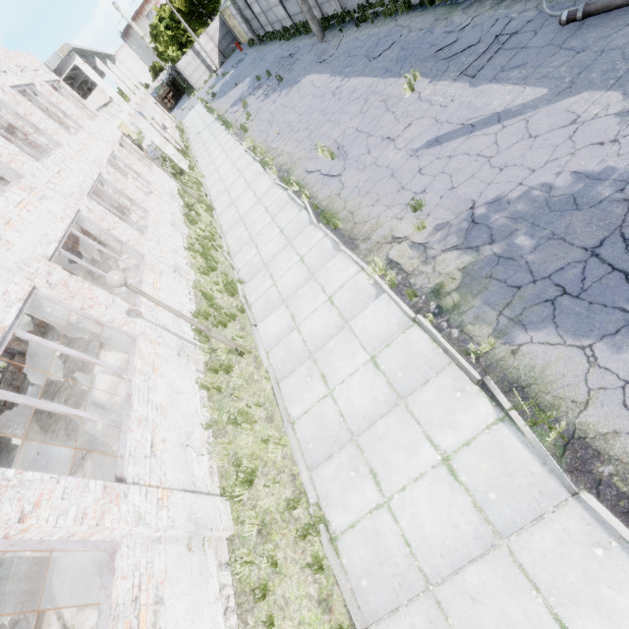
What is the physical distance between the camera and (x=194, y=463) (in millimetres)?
6203

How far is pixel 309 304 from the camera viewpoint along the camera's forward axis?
746cm

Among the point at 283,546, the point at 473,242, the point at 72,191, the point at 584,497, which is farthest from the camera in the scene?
the point at 72,191

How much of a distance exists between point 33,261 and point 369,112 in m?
10.3

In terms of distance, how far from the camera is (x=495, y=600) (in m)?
3.30

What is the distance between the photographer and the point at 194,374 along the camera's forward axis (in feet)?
26.9

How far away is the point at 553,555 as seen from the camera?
323cm

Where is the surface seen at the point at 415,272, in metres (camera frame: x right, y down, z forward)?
(1.95, -0.81, 6.08)

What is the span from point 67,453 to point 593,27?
51.7 ft

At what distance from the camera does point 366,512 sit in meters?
4.47

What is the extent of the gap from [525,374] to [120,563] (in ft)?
19.3

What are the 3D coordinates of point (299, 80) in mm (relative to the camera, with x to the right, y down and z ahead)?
(-846, -13020, 17469)

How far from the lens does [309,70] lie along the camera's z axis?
56.7 feet

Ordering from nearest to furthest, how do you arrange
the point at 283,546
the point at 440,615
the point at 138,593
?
the point at 440,615 < the point at 138,593 < the point at 283,546

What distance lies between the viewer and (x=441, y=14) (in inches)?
435

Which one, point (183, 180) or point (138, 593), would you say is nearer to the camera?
point (138, 593)

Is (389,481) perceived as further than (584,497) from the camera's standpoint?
Yes

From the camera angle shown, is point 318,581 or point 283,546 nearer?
point 318,581

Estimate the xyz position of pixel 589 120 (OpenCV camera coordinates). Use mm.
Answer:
(4804, -3395, 5500)

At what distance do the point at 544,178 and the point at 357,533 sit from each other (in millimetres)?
6478

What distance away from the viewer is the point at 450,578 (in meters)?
3.60

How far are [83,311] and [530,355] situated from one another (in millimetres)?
8401

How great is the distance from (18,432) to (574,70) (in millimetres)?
19392
